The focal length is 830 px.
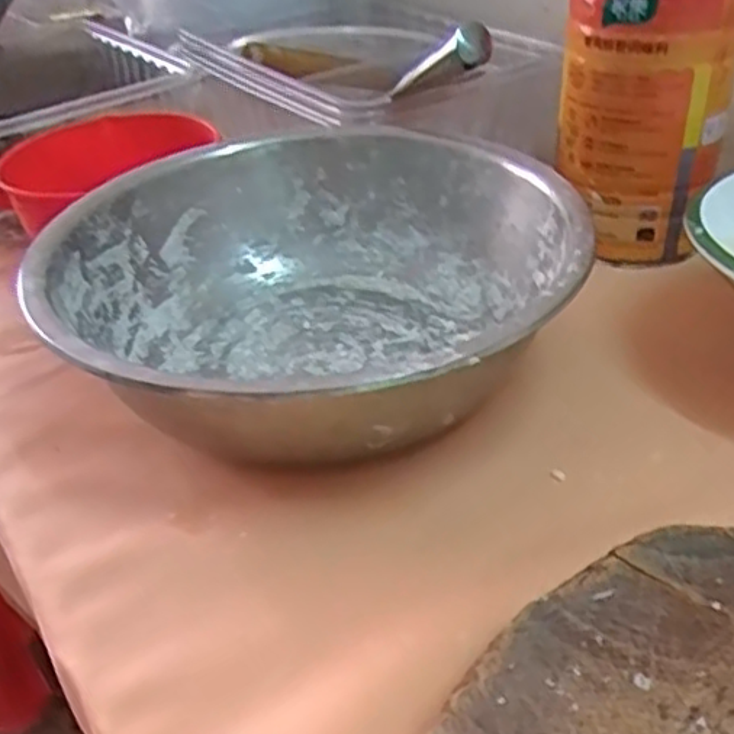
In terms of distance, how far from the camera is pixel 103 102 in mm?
740

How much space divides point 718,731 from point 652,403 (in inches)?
9.51

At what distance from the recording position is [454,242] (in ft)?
2.092

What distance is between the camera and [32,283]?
0.480m

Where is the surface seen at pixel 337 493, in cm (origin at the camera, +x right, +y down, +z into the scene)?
(-1.6, 7.0, 45.2)

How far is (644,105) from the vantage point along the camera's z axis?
0.590 meters

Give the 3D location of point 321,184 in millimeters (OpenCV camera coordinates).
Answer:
(-37, -146, 665)

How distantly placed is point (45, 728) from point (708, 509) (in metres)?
1.016

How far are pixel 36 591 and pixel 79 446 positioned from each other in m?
0.111

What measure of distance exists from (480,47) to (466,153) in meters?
0.074

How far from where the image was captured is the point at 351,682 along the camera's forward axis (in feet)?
1.190

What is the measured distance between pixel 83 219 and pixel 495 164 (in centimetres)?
28.8

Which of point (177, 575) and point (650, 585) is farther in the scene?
point (177, 575)

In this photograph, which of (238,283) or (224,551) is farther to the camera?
(238,283)

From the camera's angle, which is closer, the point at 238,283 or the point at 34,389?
the point at 34,389

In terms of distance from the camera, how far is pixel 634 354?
21.74 inches

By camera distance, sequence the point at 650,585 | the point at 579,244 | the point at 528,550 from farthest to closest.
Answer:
1. the point at 579,244
2. the point at 528,550
3. the point at 650,585

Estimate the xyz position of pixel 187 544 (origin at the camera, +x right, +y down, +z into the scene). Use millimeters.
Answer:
(-97, 96, 445)

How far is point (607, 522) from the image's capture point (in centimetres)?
43.9

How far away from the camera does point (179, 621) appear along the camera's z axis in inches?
15.95

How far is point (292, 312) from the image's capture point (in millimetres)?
631

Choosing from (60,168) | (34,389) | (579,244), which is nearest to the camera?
(579,244)

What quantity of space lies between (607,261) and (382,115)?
223mm
